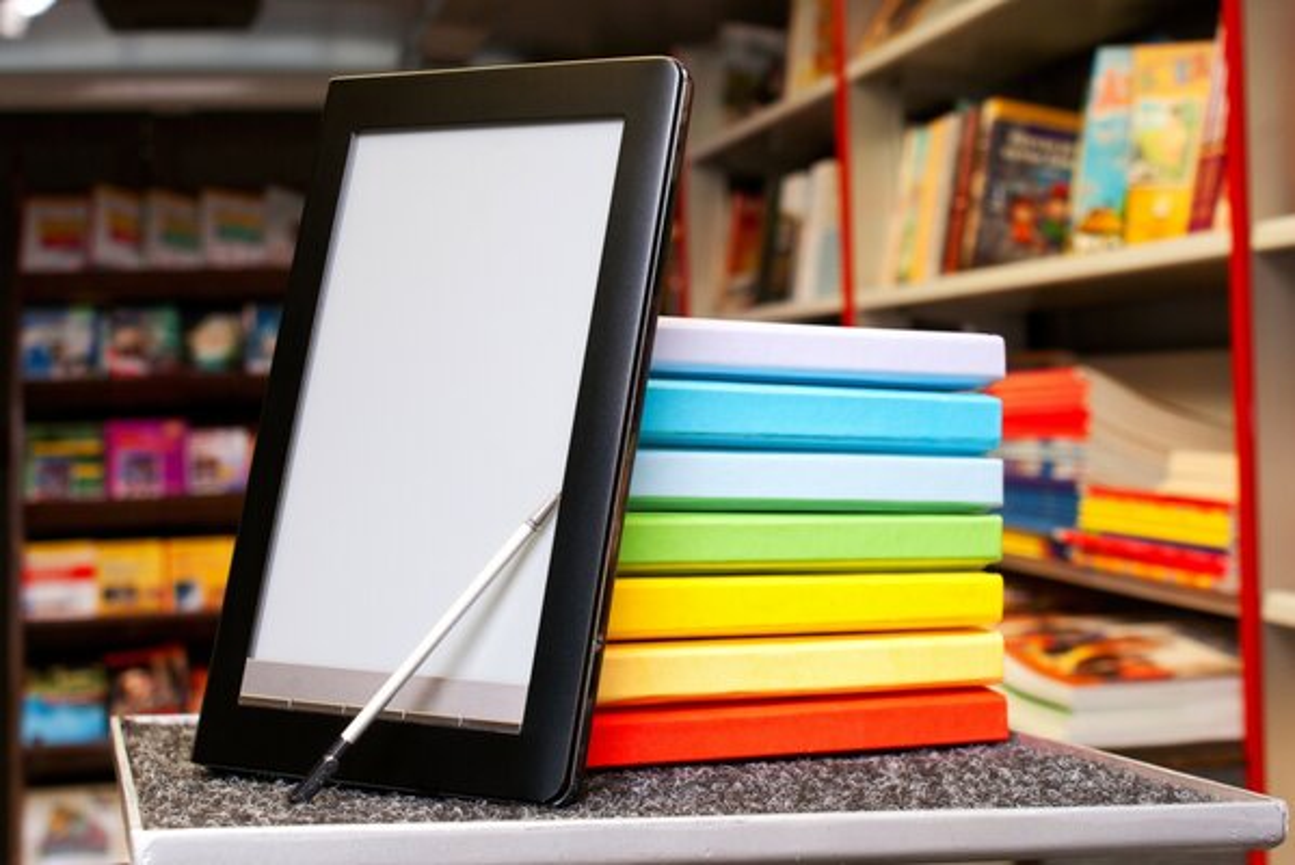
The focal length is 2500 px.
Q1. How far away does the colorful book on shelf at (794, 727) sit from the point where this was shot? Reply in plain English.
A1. The colorful book on shelf at (794, 727) lies at roughly 83.0 cm from the camera.

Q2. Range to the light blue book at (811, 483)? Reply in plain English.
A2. Seen from the camera, the light blue book at (811, 483) lies at a depth of 84.3 cm.

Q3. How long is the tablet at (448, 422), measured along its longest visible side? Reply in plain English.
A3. The physical length of the tablet at (448, 422) comes to roughly 23.8 cm.

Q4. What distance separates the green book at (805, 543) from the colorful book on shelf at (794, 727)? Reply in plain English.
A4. The actual distance between the green book at (805, 543) and the colorful book on shelf at (794, 727) is close to 6.2 cm.

